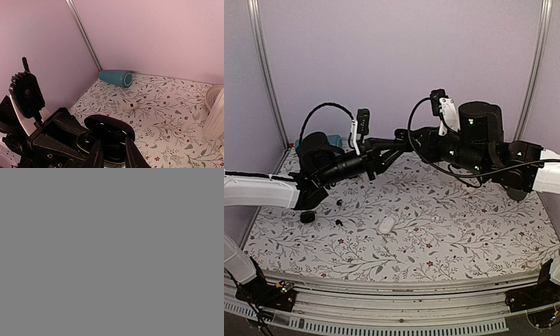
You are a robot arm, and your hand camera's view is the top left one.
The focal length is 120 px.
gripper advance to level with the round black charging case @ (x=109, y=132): 1.6 centimeters.
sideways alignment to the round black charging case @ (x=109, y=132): 0.4 centimeters left.
